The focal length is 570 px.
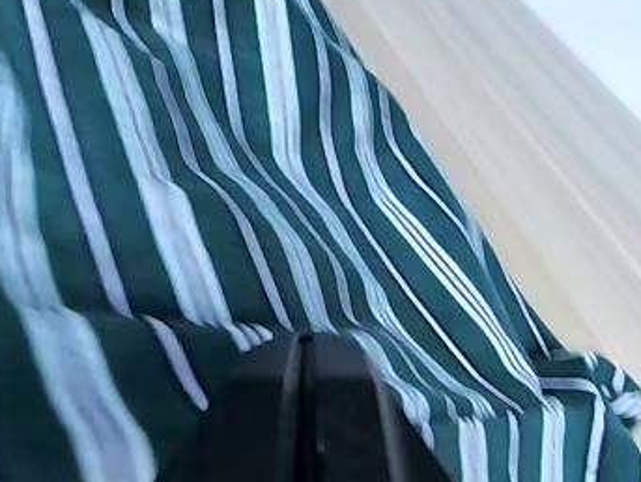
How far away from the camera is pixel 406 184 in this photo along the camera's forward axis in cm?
26.8

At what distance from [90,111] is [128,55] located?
0.040 metres

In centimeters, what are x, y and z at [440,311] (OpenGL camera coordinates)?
(4.5, -2.7, -22.0)

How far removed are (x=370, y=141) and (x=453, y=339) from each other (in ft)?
0.342

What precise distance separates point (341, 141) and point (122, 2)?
0.103m

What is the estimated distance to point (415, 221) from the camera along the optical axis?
0.830 feet

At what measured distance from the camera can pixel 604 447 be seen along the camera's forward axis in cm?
21.9

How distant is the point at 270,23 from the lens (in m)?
0.260

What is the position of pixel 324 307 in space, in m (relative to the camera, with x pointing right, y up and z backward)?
(0.001, -0.021, -0.176)

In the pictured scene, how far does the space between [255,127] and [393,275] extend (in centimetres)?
7.6

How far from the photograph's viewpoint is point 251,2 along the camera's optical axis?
26.0 cm

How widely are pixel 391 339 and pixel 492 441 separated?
0.046 meters

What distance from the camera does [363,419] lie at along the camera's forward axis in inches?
2.65

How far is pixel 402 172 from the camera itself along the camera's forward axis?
0.890ft

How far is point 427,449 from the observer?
6.9cm

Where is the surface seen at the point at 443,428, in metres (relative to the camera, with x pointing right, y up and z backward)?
(0.038, -0.058, -0.176)

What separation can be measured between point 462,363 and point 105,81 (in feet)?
0.507

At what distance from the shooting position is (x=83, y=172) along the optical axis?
5.92 inches
